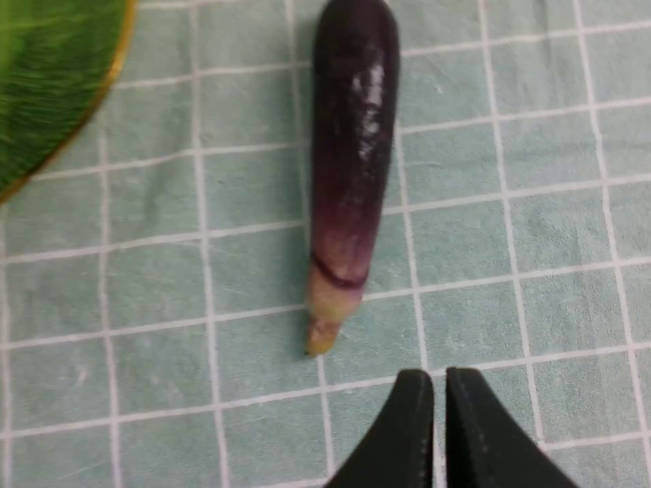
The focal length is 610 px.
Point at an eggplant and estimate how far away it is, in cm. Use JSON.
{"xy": [357, 48], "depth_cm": 26.8}
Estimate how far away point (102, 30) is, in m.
0.30
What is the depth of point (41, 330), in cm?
28.8
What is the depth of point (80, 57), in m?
0.30
